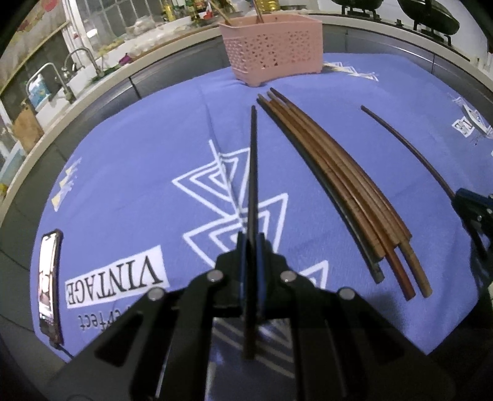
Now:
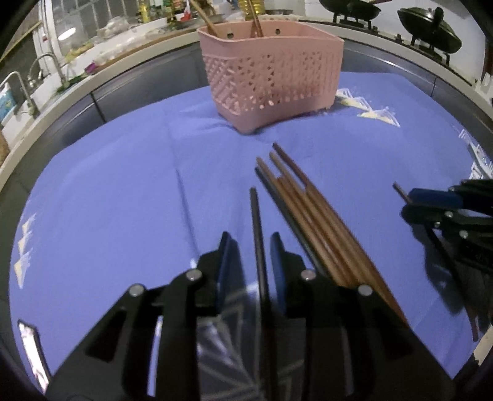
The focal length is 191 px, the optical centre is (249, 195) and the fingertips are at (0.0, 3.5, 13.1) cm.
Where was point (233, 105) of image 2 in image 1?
[244, 66]
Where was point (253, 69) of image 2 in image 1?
[254, 43]
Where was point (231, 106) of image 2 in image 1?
[242, 67]
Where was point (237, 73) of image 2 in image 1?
[244, 46]
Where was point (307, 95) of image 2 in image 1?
[297, 61]
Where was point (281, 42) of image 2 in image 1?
[276, 26]
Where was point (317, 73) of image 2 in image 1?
[304, 46]
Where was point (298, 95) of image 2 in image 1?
[290, 60]
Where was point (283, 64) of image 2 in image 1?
[278, 40]
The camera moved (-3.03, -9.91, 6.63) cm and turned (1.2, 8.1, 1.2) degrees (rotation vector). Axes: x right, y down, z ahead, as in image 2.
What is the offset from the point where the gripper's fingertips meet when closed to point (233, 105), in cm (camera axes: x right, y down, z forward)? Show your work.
Same point in image 1: (244, 66)
Lens distortion: too large to triangulate
Depth by eye ≈ 17.9 cm
Right of the camera ≈ -1.6 cm
Down from the camera ≈ -9.2 cm
Offset = (right, down, depth) - fingertips = (-1.6, -9.2, 17.9) - (0.0, 3.5, 13.1) = (-1.6, -12.7, 4.8) cm
Between the fingers? no
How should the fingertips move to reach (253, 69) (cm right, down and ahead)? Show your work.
Same point in image 1: (254, 43)
Lens distortion: noticeable, but triangulation still works here
Without the rotation = (254, 43) rotated by (-1.2, -8.1, -1.2) degrees = (224, 49)
Shift in x = 224 - 253 = -29 px
Pixels from centre = 224 - 249 = -25 px
Depth = (focal length × move right - pixels from centre × move ahead) / shift = (191 × (-3.03) - (-25) × 6.63) / (-29) = (-578.73 - (-165.75)) / (-29) = -412.98 / (-29) = 14.2 cm
Right of the camera ≈ 0.3 cm
Down from the camera ≈ -11.1 cm
Offset = (right, down, depth) - fingertips = (0.3, -11.1, 14.2) - (0.0, 3.5, 13.1) = (0.3, -14.6, 1.1) cm
Between the fingers? no
